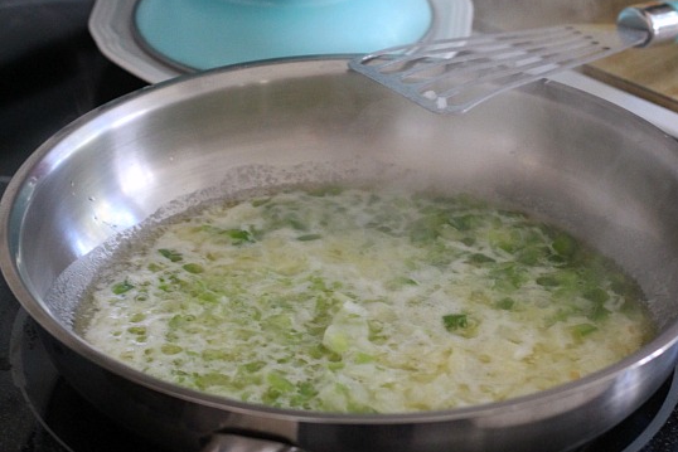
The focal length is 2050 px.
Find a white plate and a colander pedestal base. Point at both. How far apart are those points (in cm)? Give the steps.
White plate: at (158, 69), depth ≈ 101.4 cm
Colander pedestal base: at (279, 20), depth ≈ 101.7 cm
Gap across the image ≈ 6.5 cm
Depth gap = 101.7 - 101.4 = 0.3 cm
Straight-line distance = √(gap across the image² + depth gap²) = √(6.5² + 0.3²) = 6.5 cm
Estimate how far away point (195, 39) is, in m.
1.017
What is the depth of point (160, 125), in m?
0.922
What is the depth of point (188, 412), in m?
0.739
